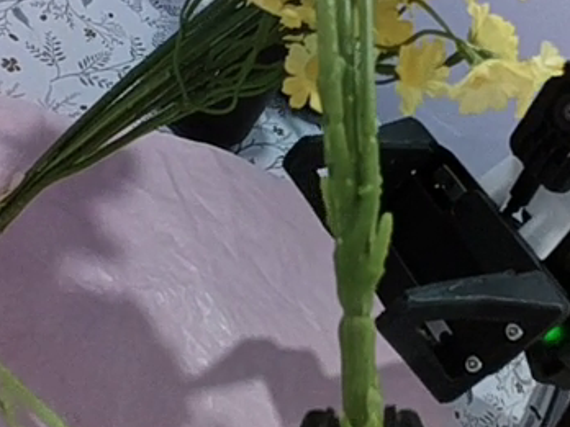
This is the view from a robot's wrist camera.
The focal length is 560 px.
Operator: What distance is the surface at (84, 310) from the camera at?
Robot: 11.9 inches
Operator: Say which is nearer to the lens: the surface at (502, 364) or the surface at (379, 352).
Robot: the surface at (502, 364)
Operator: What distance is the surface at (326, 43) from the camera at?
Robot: 3.1 inches
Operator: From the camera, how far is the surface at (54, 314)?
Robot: 11.4 inches
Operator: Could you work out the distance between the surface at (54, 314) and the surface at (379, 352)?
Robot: 9.6 inches
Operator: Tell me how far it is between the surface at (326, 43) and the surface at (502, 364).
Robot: 6.7 inches
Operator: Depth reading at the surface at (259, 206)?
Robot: 17.7 inches
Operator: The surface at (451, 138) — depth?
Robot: 29.3 inches
